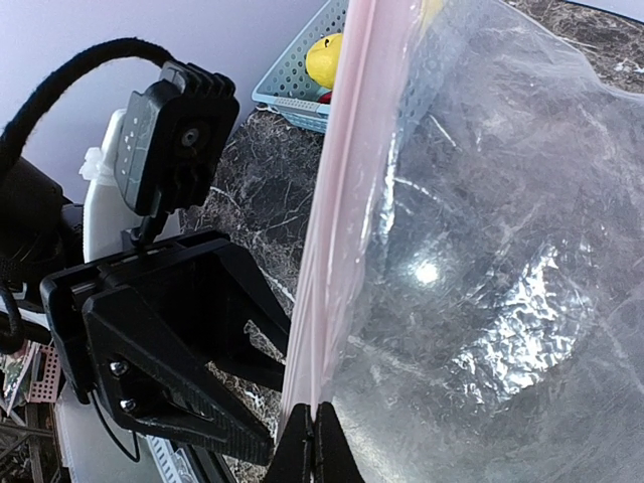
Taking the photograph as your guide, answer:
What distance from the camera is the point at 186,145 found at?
0.364 feet

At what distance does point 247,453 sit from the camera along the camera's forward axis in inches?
3.86

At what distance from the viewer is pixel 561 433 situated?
0.174m

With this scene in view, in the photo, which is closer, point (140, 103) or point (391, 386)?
point (140, 103)

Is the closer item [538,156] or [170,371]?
[170,371]

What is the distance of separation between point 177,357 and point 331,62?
396 millimetres

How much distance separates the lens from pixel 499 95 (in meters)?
0.306

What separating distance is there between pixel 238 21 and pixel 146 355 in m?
0.599

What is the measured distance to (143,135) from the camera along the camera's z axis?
0.098 metres

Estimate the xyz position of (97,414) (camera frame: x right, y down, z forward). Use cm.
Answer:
(-40.8, 32.4, 50.7)

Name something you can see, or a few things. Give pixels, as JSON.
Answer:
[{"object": "pink zipper", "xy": [344, 191]}]

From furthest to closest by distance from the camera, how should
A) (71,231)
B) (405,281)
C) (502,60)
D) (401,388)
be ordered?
(502,60)
(405,281)
(401,388)
(71,231)

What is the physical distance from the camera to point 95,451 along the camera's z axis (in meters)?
0.477

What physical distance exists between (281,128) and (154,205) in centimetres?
41.2

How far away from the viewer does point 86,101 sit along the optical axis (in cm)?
44.1

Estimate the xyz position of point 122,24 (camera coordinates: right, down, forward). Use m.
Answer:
(-0.300, -0.342, 0.410)

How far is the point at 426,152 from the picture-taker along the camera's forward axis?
33.4 centimetres

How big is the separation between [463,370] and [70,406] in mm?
805
